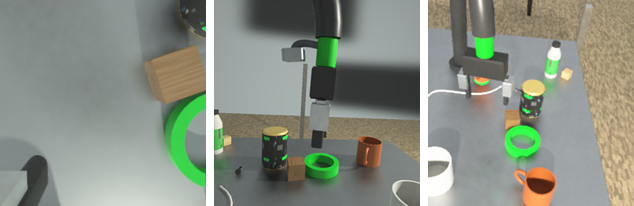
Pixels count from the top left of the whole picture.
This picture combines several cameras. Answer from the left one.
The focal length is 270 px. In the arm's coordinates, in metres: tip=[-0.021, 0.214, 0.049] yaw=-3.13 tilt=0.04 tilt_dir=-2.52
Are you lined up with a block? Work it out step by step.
Block: pixel (177, 75)
Spot straight below the gripper: (110, 126)
Error right in the picture ≈ 0.060 m
Error up in the picture ≈ 0.056 m
Picture right, in the arm's axes = (cos(yaw), sin(yaw)) = (cos(-3.13), sin(-3.13)) = (-1.000, -0.012)
Picture up, in the arm's axes = (-sin(yaw), cos(yaw)) = (0.012, -1.000)
Move = error right · picture right + error up · picture up = 0.060 · (-1.000, -0.012) + 0.056 · (0.012, -1.000) = (-0.059, -0.057) m
Goal = tip + move = (-0.021, 0.214) + (-0.059, -0.057) = (-0.080, 0.157) m
Length of the move = √((-0.059)² + (-0.057)²) = 0.082 m
Lined up (within 0.02 m)? 0.082 ≥ 0.02, so no
